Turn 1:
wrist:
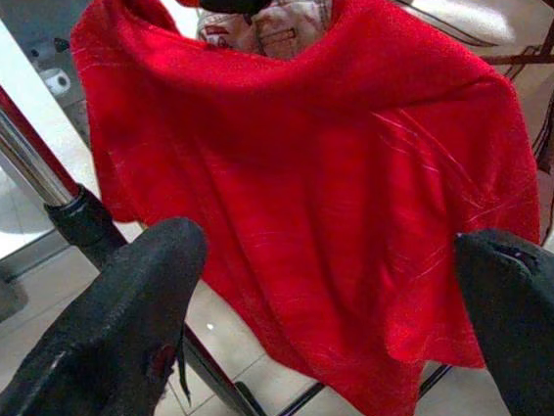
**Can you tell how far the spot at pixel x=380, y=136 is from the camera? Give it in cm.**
22.9 cm

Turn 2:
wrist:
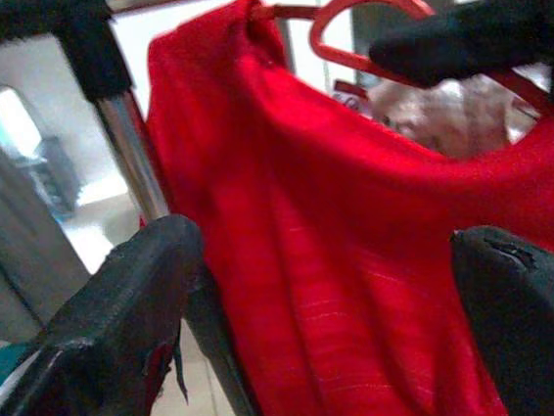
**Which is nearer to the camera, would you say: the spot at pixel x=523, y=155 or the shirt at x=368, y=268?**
The spot at pixel x=523, y=155

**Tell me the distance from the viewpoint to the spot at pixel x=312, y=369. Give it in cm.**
30.6 cm

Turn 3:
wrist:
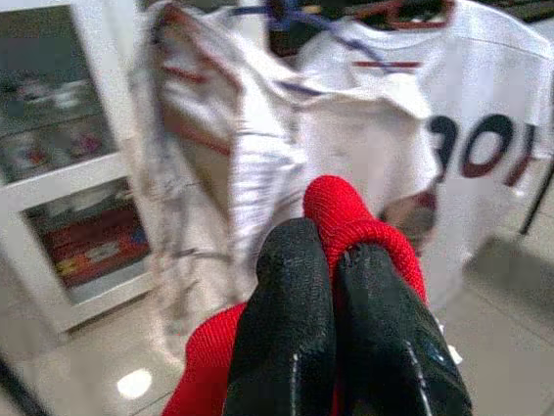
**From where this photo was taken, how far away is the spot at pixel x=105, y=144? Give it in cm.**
94.1 cm

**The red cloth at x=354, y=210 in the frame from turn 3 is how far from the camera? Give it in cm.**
8.6 cm

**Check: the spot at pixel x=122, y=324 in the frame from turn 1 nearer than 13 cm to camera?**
Yep

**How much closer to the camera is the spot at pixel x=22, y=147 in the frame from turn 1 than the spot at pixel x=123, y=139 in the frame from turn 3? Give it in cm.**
69.0 cm

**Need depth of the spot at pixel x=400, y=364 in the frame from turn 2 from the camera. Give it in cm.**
27.9 cm

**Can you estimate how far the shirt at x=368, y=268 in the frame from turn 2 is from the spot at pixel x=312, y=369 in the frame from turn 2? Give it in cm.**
10.4 cm

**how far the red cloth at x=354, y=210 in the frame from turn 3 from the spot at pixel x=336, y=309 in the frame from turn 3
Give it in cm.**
2.4 cm

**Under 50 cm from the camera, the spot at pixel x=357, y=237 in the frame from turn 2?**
Yep

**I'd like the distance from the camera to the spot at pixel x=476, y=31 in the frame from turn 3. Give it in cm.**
48.2 cm

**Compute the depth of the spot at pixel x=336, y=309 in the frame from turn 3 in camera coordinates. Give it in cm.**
7.0 cm

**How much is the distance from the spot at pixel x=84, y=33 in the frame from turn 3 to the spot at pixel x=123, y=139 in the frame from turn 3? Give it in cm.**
22.2 cm

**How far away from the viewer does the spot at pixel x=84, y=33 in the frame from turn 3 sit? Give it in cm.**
78.2 cm

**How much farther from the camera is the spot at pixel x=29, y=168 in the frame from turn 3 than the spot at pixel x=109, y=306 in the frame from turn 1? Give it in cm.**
81.8 cm

